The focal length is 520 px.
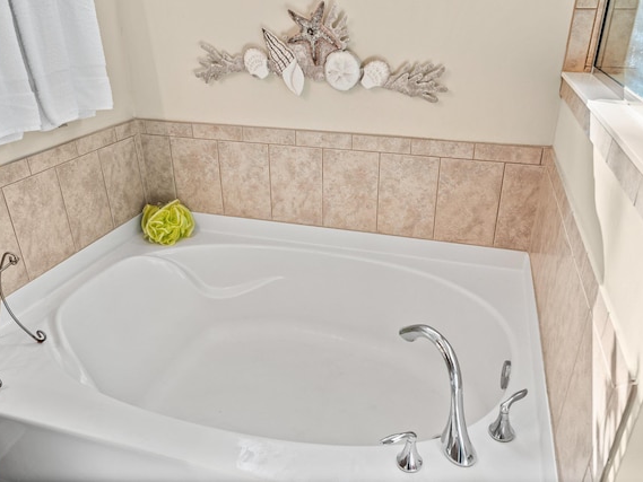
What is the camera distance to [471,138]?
1830 millimetres

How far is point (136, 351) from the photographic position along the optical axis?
77.2 inches

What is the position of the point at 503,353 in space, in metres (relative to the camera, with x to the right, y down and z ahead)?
(0.57, 0.35, 1.63)

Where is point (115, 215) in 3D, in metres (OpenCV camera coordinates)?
(-0.84, -0.11, 2.16)

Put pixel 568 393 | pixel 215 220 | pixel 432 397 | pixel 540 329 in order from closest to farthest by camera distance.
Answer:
1. pixel 568 393
2. pixel 540 329
3. pixel 432 397
4. pixel 215 220

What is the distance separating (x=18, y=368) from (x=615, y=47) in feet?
6.26

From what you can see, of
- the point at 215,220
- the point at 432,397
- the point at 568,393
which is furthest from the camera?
the point at 215,220

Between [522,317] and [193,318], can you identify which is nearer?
[522,317]

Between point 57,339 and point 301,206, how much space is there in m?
1.00

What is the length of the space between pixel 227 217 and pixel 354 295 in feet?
2.12

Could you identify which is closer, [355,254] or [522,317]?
[522,317]

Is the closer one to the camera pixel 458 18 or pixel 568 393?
pixel 568 393

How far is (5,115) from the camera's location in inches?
58.8

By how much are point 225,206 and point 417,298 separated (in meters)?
0.90

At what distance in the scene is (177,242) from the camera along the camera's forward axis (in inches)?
88.1

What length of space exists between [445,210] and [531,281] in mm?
397

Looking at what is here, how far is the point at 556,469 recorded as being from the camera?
1076mm

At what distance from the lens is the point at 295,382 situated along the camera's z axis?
1.99m

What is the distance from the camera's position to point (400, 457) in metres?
1.16

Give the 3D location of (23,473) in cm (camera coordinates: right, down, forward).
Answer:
(-83, 65, 147)

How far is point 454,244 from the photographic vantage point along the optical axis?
1995 millimetres

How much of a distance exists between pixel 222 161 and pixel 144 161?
0.37 m

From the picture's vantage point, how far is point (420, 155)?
190 centimetres
